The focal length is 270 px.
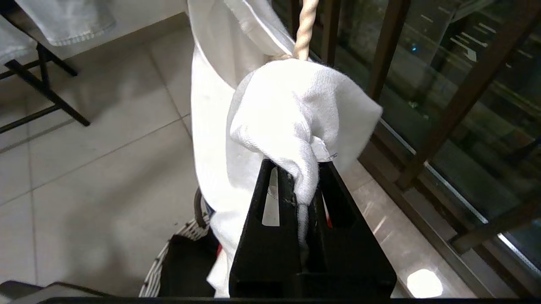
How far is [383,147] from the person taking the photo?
21.68 inches

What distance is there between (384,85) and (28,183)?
1301 millimetres

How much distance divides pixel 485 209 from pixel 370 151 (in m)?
0.21

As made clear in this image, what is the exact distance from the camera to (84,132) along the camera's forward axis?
1131 millimetres

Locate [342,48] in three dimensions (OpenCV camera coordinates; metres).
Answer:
(0.138, -0.202, 0.530)

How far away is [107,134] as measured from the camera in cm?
109.8

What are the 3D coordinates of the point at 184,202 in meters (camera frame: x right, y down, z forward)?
(-0.282, 0.166, 0.893)

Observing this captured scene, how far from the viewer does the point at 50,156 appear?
43.11 inches

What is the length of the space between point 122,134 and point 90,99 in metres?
0.31

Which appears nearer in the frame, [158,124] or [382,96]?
[382,96]

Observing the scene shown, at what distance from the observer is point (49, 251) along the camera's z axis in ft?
2.94

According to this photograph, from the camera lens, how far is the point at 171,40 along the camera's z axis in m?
1.34

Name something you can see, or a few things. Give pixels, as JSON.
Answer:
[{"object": "hanger", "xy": [304, 29]}]

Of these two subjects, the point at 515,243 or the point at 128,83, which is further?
the point at 128,83

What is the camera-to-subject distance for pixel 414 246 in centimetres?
51.1

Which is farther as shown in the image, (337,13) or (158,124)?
(158,124)

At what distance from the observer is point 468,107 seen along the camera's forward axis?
311 millimetres

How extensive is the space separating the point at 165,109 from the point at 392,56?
937mm
